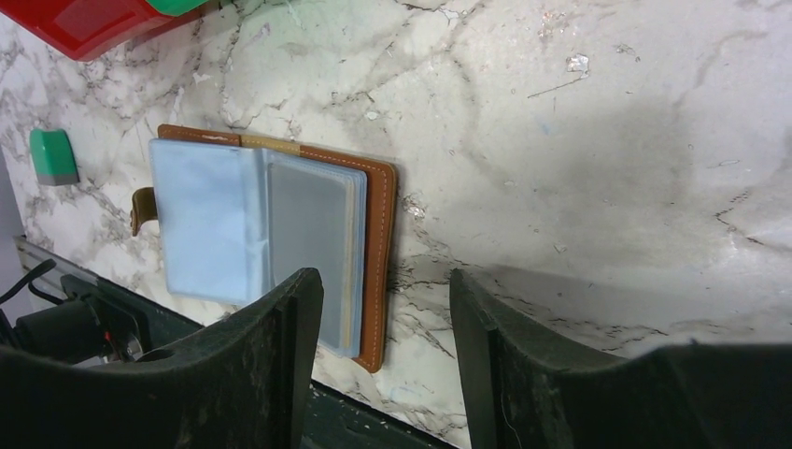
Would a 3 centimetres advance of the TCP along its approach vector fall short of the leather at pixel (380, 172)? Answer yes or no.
Yes.
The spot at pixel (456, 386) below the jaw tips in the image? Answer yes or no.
Yes.
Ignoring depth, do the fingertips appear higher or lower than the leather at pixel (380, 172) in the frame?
Lower.
